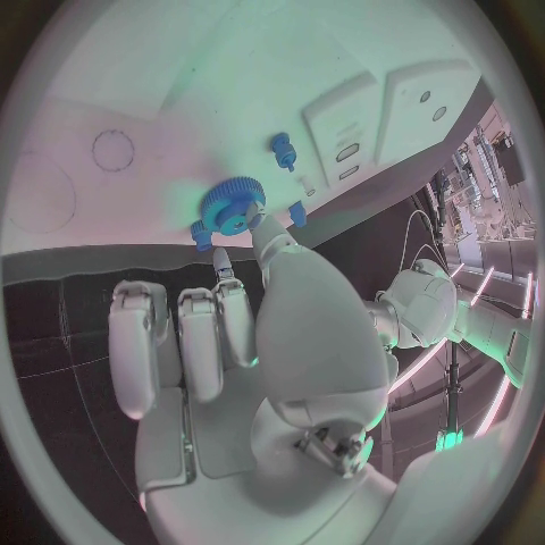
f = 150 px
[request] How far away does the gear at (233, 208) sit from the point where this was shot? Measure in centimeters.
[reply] 11.9
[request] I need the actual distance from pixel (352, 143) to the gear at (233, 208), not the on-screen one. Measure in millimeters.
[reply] 112
